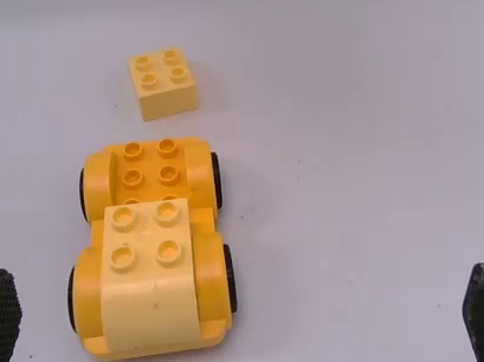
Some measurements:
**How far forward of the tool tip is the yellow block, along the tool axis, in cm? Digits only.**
16.7

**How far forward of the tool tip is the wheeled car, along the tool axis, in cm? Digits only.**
4.8

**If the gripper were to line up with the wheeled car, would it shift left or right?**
left

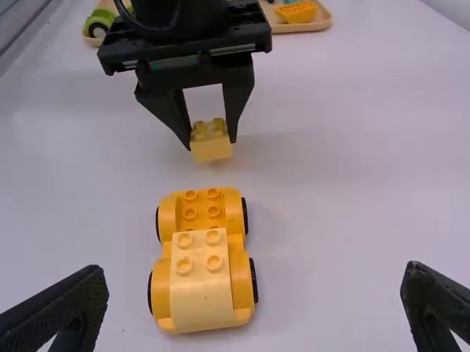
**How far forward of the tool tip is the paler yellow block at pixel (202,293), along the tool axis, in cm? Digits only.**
4.5

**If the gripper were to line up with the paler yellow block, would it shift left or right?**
left

